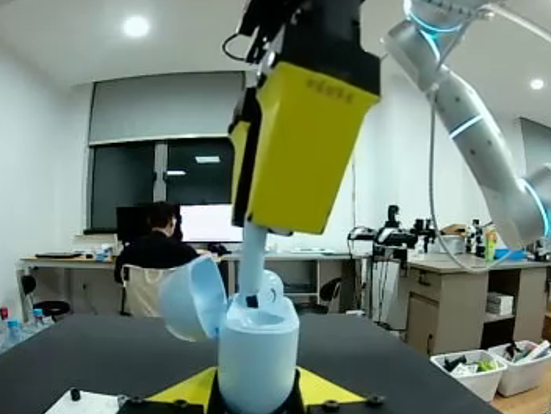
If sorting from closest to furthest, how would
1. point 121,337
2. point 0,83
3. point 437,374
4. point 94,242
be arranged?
point 437,374 → point 121,337 → point 0,83 → point 94,242

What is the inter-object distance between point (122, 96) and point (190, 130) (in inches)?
33.78

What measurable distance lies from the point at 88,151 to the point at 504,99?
14.925 feet

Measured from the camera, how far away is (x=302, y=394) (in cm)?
8.7

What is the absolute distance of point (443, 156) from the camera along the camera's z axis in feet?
9.75

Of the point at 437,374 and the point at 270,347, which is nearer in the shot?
the point at 270,347

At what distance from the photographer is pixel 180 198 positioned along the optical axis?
3027mm

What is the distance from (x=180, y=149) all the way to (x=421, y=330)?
8.457ft

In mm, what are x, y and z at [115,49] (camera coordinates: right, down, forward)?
(-1335, -1401, 2369)

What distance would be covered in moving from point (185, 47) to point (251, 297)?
293.4cm

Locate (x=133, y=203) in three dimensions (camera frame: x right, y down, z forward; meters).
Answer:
(-1.364, -0.061, 2.988)

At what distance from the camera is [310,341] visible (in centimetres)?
53.2

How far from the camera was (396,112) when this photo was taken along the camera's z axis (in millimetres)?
2973

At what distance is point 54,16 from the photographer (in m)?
1.70

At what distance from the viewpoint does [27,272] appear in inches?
83.59

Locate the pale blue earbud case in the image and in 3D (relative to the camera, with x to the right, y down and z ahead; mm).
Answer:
(255, 355), at (-5, 42, 87)

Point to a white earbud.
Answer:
(254,261)

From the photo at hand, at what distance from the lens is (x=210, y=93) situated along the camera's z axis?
3.06 metres

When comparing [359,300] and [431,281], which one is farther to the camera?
[359,300]
